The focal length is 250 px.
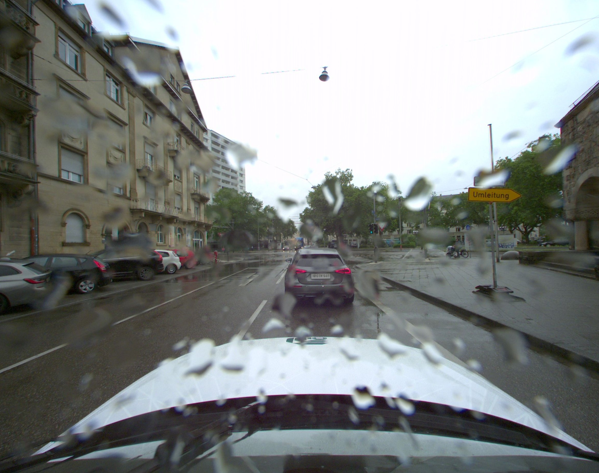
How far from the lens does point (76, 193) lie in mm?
15870

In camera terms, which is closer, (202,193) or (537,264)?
(537,264)

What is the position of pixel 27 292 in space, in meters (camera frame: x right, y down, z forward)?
(-7.42, 1.51, 6.90)

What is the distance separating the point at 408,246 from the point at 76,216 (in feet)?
184

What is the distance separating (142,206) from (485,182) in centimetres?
2455

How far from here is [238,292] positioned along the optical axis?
822 cm

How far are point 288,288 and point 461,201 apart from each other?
494cm

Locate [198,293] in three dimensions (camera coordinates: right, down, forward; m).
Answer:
(-3.46, 1.94, 8.56)

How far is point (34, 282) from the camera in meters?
7.03

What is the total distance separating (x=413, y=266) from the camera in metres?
13.7

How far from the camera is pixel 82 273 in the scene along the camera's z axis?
944 cm

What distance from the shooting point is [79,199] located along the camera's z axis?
52.8 feet

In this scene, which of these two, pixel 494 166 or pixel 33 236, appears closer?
pixel 494 166

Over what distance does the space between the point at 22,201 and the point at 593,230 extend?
2662 cm

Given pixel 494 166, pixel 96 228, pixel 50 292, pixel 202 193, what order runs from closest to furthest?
1. pixel 494 166
2. pixel 50 292
3. pixel 96 228
4. pixel 202 193

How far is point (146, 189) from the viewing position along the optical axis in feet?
76.9

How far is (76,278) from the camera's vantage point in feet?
30.5

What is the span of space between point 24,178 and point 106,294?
26.0ft

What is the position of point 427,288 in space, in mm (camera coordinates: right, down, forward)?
(3900, 1568, 7499)

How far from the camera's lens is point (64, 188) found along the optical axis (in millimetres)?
15089

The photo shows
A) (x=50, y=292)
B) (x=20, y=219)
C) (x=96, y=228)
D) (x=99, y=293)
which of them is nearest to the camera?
(x=50, y=292)

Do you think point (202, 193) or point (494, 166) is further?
point (202, 193)

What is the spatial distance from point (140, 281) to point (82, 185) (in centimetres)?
890
